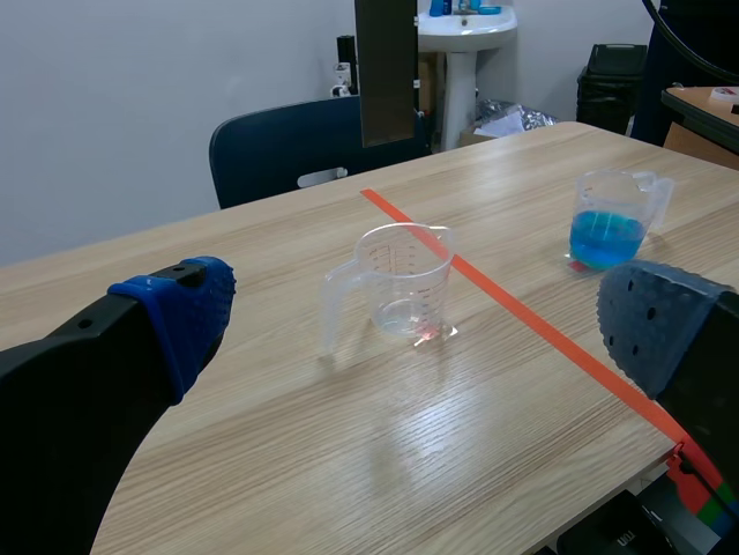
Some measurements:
Is it the case that the spot at [143, 123] lies farther from the camera than the spot at [296, 126]? (Y/N)
Y
camera to the spot at [455, 261] longer than camera to the white pedestal basin? (Y/N)
N
Where in the image do you see a black bin, and how far from the camera (in inches)?
[606, 81], 87.4 inches
Given the spot at [689, 265] and the spot at [240, 427], return the one closer to the camera.
the spot at [240, 427]
